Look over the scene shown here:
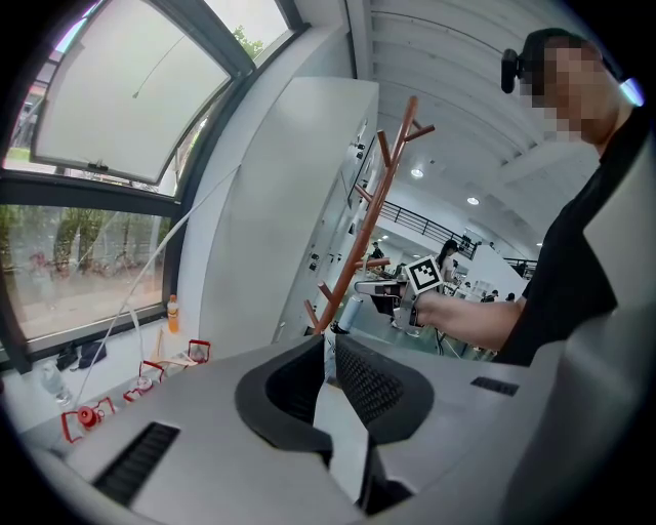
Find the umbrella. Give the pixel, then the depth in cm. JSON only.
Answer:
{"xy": [349, 310], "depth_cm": 38.1}

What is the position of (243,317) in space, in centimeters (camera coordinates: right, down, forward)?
(-36.5, 23.7, 58.3)

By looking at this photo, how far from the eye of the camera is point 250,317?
1.882ft

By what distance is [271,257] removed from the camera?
0.532m

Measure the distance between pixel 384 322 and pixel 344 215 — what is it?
2.251 meters

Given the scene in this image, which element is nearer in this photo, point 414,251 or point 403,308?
point 403,308

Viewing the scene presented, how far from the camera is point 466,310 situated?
0.834ft

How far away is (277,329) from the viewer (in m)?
0.571

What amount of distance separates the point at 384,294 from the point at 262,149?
2.246 feet

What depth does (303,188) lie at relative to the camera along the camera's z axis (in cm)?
49.2

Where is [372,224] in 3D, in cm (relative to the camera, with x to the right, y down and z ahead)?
(11.2, -9.9, 39.5)

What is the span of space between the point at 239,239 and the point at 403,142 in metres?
0.655

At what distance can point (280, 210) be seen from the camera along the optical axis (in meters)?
0.514

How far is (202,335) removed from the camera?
66.9cm

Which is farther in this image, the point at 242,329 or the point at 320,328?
the point at 242,329

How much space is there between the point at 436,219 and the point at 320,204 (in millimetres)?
5378

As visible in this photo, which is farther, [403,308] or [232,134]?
[232,134]

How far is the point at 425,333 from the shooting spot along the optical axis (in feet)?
7.689

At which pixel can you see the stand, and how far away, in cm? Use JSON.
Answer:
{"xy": [363, 247], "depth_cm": 40.0}
